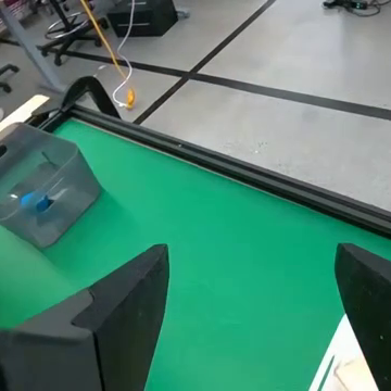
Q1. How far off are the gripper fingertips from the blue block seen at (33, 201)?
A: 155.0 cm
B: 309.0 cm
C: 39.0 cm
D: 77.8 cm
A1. C: 39.0 cm

